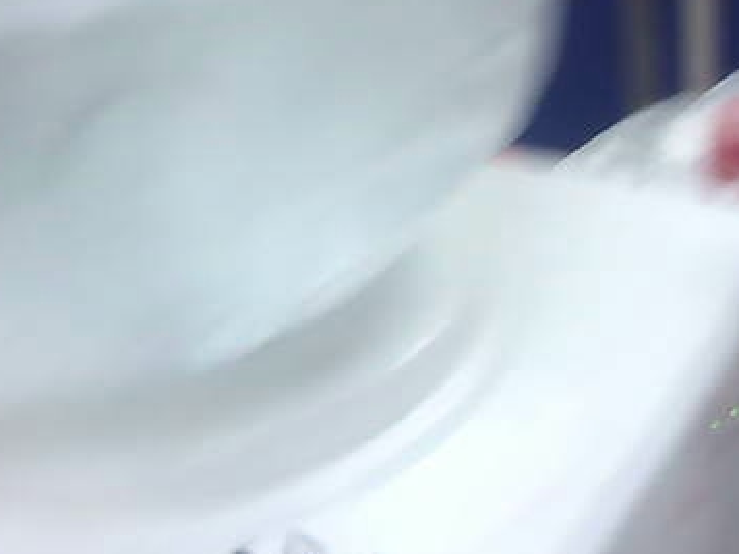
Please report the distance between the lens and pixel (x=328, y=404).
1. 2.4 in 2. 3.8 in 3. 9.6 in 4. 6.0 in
3. 9.6 in
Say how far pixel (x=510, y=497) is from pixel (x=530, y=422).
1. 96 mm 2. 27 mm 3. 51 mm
2. 27 mm
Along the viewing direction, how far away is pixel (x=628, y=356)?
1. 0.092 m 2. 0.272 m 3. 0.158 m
2. 0.272 m
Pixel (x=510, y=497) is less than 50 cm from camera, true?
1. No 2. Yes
2. Yes
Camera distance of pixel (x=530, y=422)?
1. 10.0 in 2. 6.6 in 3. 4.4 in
1. 10.0 in
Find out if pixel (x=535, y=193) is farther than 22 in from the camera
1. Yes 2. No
2. No
